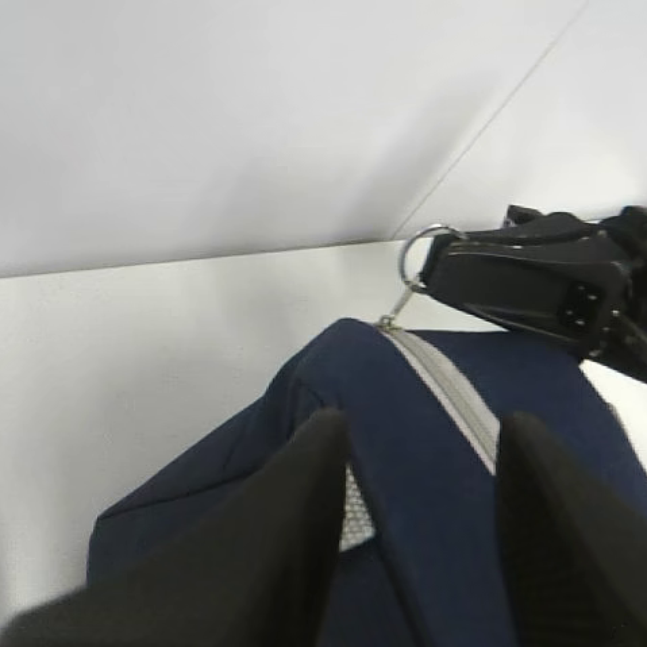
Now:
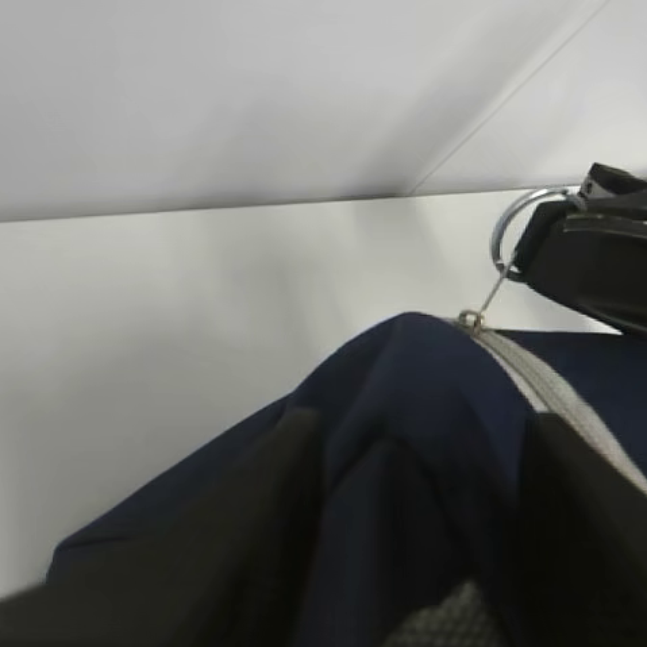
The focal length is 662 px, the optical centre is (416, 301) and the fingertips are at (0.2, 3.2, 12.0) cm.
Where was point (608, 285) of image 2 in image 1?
[495, 289]
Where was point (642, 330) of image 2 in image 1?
[522, 327]
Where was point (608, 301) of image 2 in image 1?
[496, 307]
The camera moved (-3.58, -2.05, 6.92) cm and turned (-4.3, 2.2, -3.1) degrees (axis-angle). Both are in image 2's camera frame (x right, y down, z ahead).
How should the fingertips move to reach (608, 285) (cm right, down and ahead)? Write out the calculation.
Match in image 1: (495, 289)
Lens distortion: small
Corrected for the turn = (495, 289) rotated by (4.3, -2.2, 3.1) degrees = (471, 243)
Disparity in x = 471 − 608 = -137 px
Pixels from centre = 471 − 416 = 55 px
Depth = (focal length × move right − pixels from centre × move ahead) ÷ disparity = (662 × (-3.58) − 55 × 6.92) ÷ (-137) = (-2369.96 − 380.6) ÷ (-137) = -2750.56 ÷ (-137) = 20.1 cm
Right of the camera = (x − centre x) × depth ÷ focal length = (608 − 416) × 20.1 ÷ 662 = 5.8 cm
Down from the camera = (y − centre y) × depth ÷ focal length = (285 − 301) × 20.1 ÷ 662 = -0.5 cm
Offset = (right, down, depth) − fingertips = (5.8, -0.5, 20.1) − (0.2, 3.2, 12.0) = (5.6, -3.7, 8.1) cm
If I closed now, would that point be between the fingertips? no
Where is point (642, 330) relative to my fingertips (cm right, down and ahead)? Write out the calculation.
Match in image 1: (522, 327)
Lens distortion: small
Corrected for the turn = (522, 327) rotated by (4.3, -2.2, 3.1) degrees = (496, 282)
Disparity in x = 496 − 642 = -146 px
Pixels from centre = 496 − 416 = 80 px
Depth = (focal length × move right − pixels from centre × move ahead) ÷ disparity = (662 × (-3.58) − 80 × 6.92) ÷ (-146) = (-2369.96 − 553.6) ÷ (-146) = -2923.56 ÷ (-146) = 20.0 cm
Right of the camera = (x − centre x) × depth ÷ focal length = (642 − 416) × 20.0 ÷ 662 = 6.8 cm
Down from the camera = (y − centre y) × depth ÷ focal length = (330 − 301) × 20.0 ÷ 662 = 0.9 cm
Offset = (right, down, depth) − fingertips = (6.8, 0.9, 20.0) − (0.2, 3.2, 12.0) = (6.6, -2.3, 8.0) cm
If I closed now, would that point be between the fingertips? no
